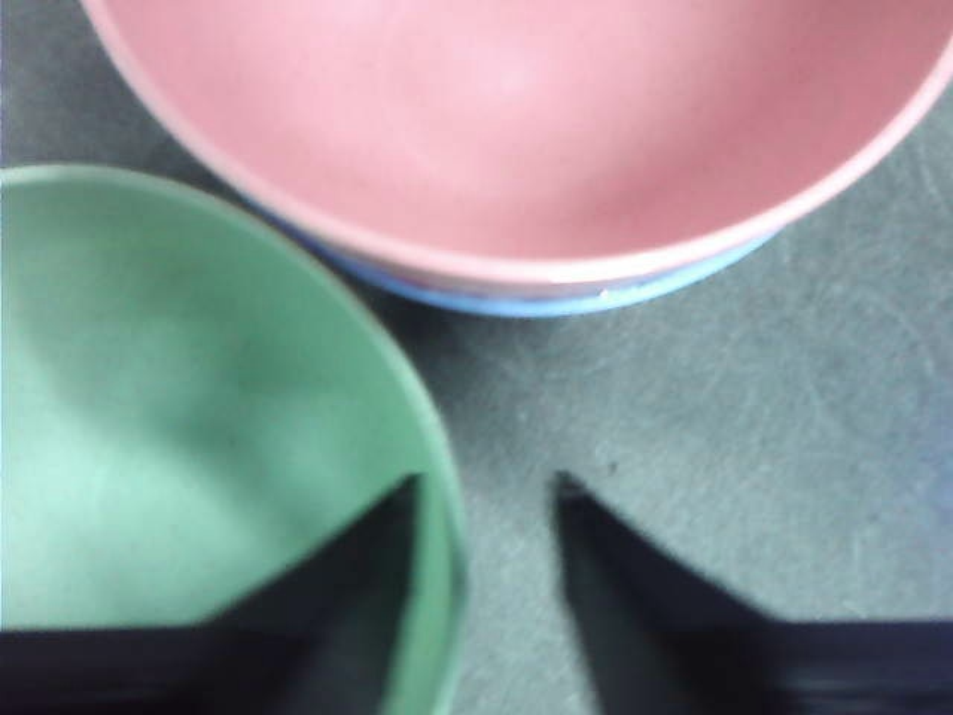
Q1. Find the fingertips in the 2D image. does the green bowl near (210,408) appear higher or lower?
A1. Higher.

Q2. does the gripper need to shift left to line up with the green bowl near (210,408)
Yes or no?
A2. Yes.

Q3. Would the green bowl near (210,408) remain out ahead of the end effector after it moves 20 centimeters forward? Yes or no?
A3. No.

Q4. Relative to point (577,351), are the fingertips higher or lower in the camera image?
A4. Lower.

